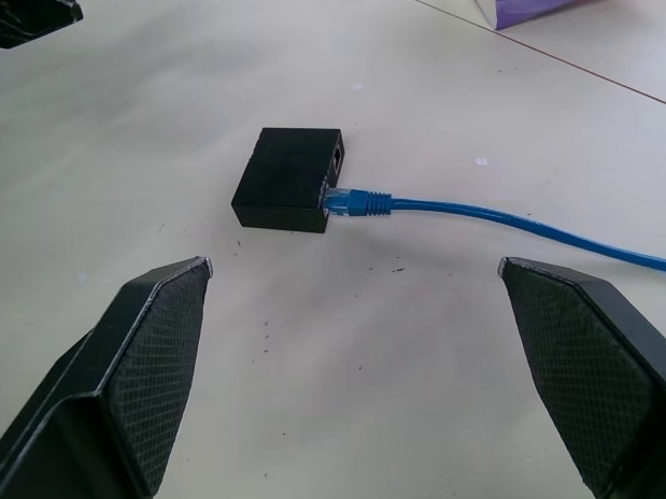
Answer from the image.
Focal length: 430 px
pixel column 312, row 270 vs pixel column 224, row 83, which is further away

pixel column 224, row 83

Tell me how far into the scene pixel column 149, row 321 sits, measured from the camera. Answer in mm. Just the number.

67

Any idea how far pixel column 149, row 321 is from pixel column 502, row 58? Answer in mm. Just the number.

270

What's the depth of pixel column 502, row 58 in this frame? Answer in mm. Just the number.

263

